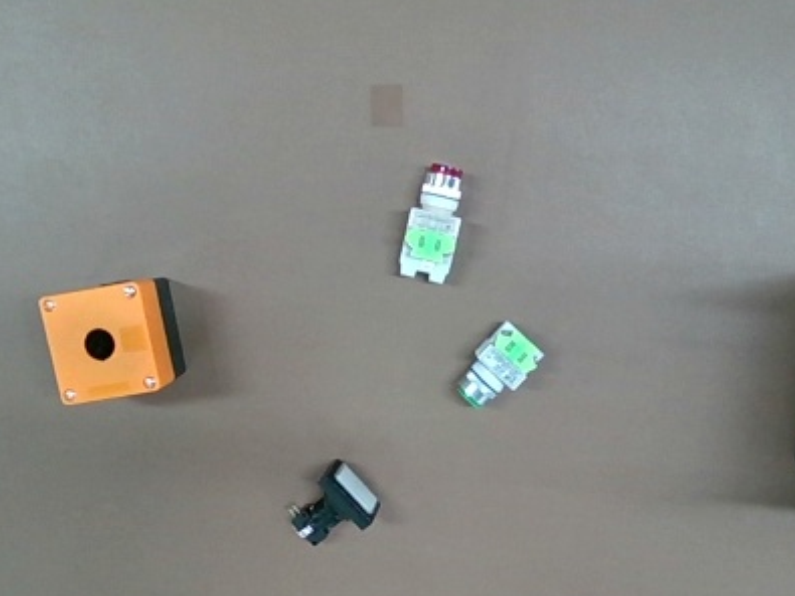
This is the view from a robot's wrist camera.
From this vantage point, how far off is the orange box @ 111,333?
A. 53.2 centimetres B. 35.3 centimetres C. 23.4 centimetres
A
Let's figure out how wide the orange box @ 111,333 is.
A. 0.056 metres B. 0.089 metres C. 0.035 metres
B
